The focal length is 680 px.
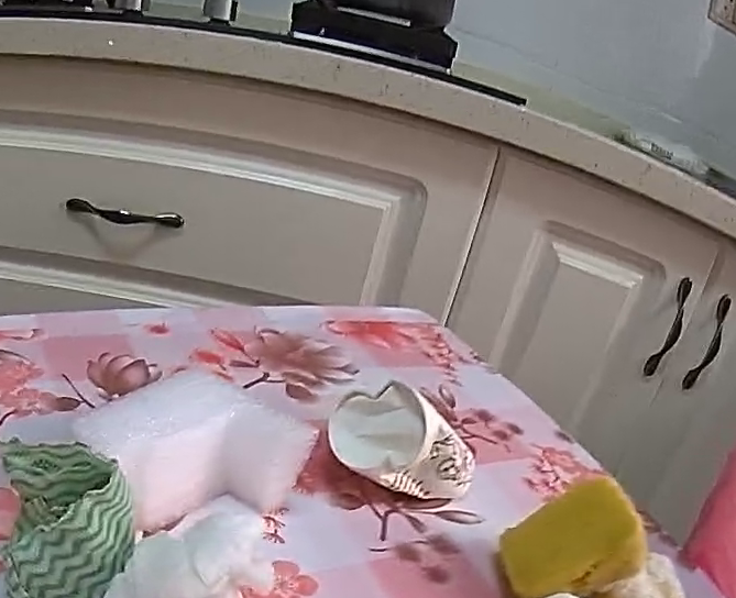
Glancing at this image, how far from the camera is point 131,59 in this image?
0.613 metres

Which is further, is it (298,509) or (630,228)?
(630,228)

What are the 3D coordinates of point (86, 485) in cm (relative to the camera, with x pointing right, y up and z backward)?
(-8.8, -5.7, -19.4)

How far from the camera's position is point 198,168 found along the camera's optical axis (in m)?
0.686

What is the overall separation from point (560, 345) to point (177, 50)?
20.42 inches

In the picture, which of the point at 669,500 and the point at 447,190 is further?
the point at 669,500

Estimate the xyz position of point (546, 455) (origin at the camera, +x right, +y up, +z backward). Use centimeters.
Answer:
(12.3, -9.8, -44.0)

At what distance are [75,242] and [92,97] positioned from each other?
170mm

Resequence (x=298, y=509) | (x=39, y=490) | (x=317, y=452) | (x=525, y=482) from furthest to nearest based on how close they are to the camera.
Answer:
1. (x=525, y=482)
2. (x=317, y=452)
3. (x=298, y=509)
4. (x=39, y=490)

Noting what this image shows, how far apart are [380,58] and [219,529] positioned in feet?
2.209

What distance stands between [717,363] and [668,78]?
688mm

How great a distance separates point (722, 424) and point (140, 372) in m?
0.768

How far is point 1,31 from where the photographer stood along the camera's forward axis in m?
0.588

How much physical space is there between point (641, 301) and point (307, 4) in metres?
0.531

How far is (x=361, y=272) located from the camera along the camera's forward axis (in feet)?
2.421

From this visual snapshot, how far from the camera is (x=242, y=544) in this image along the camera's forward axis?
201mm

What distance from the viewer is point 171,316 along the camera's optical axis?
1.544 ft

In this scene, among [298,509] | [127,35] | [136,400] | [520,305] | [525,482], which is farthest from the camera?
[520,305]

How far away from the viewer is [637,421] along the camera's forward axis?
82.2 centimetres

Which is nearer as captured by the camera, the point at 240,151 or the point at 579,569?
the point at 579,569

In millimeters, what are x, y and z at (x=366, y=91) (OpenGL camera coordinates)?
(8, 201, -640)

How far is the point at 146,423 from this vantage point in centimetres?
25.9

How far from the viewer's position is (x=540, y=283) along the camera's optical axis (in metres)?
0.750
